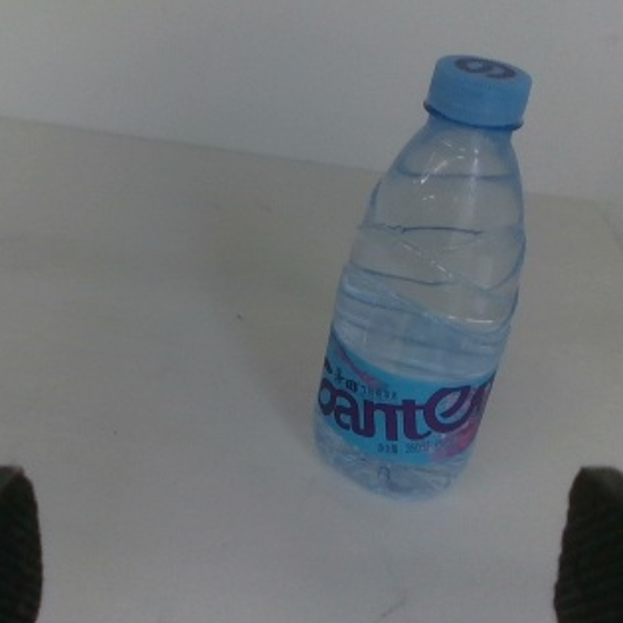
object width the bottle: 0.059 m.
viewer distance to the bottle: 0.300 m.
